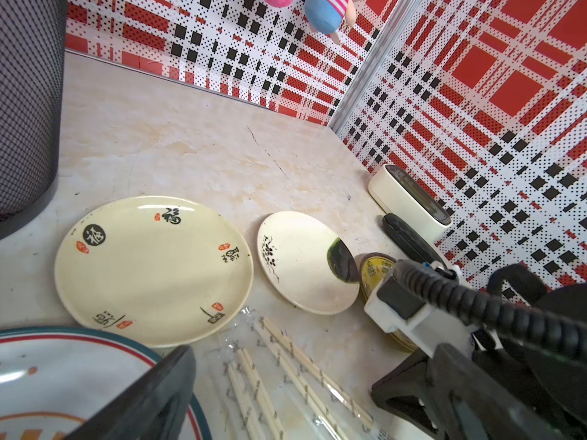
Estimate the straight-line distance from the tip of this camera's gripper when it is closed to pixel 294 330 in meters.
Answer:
0.174

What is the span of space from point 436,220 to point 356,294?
0.291 metres

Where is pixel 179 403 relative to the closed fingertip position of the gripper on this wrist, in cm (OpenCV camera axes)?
(-4.8, 1.1, -0.3)

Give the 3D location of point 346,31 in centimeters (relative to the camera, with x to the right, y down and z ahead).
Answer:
(14.2, -46.6, 64.0)

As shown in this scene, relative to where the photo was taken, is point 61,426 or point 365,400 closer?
point 61,426

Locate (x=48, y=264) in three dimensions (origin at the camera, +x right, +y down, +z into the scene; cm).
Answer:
(-18.5, 3.2, 20.4)

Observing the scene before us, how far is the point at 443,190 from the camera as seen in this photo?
63.6 centimetres

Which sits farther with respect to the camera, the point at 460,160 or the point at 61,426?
the point at 460,160

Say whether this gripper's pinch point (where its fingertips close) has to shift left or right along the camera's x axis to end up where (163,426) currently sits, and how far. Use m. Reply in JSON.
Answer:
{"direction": "left", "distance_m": 0.051}

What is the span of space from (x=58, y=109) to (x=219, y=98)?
1.223 ft

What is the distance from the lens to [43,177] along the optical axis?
21.0cm

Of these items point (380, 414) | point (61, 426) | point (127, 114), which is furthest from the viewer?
point (127, 114)

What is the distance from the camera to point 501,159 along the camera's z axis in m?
0.539

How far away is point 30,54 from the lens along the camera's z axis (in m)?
0.150

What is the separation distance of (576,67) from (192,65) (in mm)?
778

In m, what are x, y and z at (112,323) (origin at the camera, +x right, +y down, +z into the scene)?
(-0.128, 0.069, 0.188)

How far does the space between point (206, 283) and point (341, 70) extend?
70.2cm

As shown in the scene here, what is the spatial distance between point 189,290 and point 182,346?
0.150 metres

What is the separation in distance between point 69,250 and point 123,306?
5.7cm

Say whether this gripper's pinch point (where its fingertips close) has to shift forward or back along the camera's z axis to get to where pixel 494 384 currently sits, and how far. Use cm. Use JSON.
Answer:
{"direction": "back", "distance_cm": 3.0}

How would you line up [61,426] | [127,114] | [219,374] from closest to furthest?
[61,426], [219,374], [127,114]

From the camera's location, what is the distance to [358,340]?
28.9 centimetres

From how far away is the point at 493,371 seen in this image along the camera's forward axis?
0.178 meters

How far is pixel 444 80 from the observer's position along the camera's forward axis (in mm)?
609

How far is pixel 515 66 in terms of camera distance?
506 mm

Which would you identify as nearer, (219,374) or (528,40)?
(219,374)

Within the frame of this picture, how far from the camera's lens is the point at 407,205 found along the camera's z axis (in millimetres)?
521
